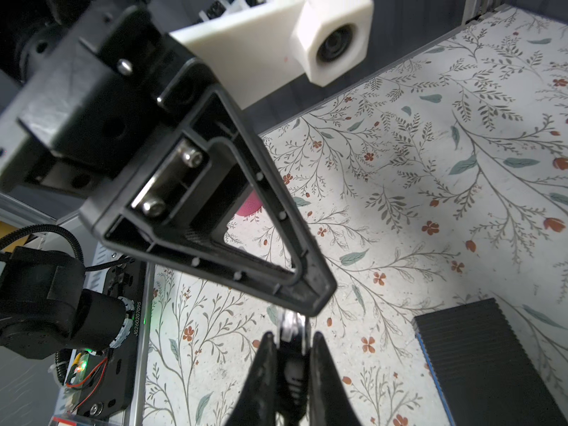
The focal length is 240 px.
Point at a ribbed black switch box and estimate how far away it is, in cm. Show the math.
Position in the image: (493, 389)
Edge pixels: (439, 391), (527, 357)
Apparent size = sqrt((527 - 439)**2 + (391 - 357)**2) = 94 px
Real size ~ 6.7 cm
Distance = focal length * real size / apparent size = 240 * 6.7 / 94 = 17.1 cm
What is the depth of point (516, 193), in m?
0.258
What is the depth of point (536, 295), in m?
0.210
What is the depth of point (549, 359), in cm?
18.9
